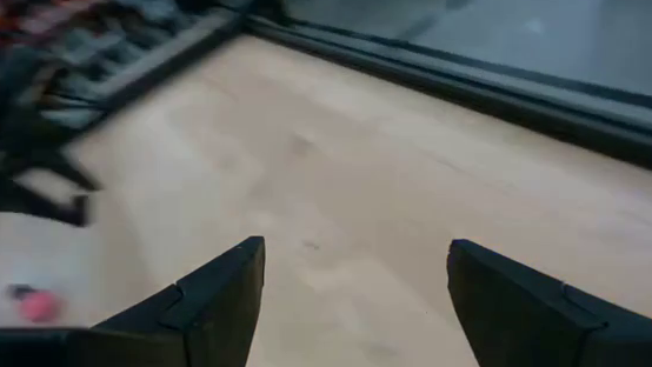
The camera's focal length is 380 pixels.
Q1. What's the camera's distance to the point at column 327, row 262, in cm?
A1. roughly 27 cm

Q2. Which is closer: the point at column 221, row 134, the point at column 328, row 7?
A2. the point at column 221, row 134

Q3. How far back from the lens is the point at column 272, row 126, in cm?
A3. roughly 43 cm

